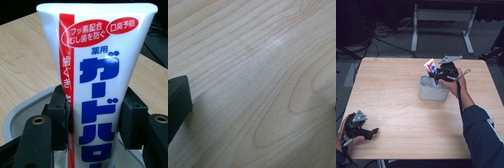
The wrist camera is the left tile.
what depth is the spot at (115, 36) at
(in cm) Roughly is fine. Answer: Depth: 7 cm.
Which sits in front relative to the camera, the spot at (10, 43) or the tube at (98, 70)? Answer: The tube at (98, 70), I think.
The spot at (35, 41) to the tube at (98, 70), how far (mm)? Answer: Roughly 355 mm.
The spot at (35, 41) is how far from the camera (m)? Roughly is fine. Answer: It's roughly 0.38 m from the lens.
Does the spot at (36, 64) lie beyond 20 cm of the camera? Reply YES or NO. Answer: YES
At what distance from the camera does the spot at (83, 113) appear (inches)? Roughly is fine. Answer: 3 in, roughly.
